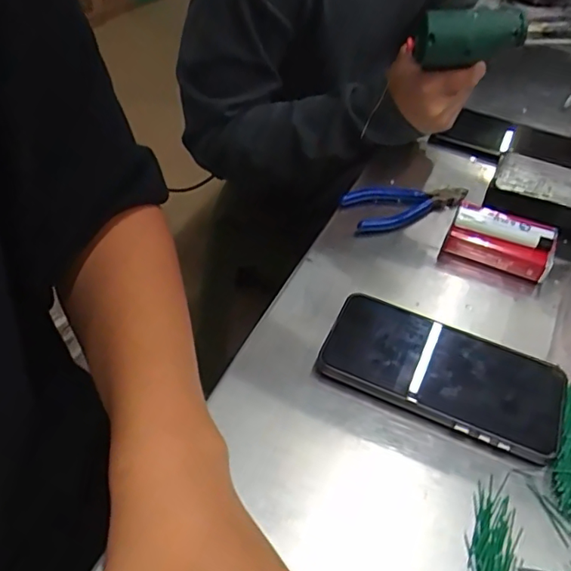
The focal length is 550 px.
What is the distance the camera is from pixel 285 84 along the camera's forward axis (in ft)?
2.076

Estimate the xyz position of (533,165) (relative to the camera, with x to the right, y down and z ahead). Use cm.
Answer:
(25.2, -12.2, 55.7)

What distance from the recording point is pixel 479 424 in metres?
0.352

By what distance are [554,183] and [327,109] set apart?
0.822 ft

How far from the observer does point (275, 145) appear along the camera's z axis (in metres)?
0.637

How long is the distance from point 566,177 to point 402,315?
0.865ft

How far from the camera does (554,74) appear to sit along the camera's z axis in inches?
27.80

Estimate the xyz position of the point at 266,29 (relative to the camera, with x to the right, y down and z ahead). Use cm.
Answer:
(-2.1, -27.6, 58.9)

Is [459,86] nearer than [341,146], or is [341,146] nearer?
[459,86]

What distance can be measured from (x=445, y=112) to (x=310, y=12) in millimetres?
195

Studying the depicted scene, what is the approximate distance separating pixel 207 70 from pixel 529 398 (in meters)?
0.486

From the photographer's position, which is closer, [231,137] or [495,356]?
[495,356]

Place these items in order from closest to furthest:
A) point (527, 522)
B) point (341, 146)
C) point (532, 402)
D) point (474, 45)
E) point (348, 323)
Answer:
point (527, 522) < point (532, 402) < point (348, 323) < point (474, 45) < point (341, 146)

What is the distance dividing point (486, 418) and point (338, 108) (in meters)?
0.385

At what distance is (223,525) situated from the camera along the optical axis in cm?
23.1

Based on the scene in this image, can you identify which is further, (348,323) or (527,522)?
(348,323)

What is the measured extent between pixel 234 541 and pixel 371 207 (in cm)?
37.1

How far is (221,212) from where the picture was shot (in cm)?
98.5

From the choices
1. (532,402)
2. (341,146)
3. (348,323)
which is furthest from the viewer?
(341,146)

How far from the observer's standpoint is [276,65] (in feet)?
2.026

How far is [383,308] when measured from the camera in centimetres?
41.6

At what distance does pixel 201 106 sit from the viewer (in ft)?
2.159

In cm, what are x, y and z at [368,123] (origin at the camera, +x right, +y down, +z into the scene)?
(8.8, -17.3, 58.5)
